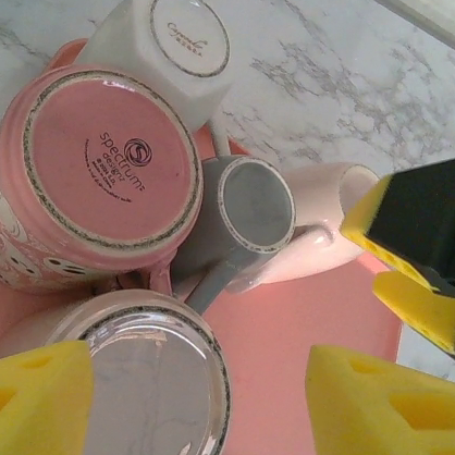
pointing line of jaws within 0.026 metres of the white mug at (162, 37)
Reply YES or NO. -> NO.
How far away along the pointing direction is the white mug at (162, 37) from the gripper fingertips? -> Approx. 0.15 metres.
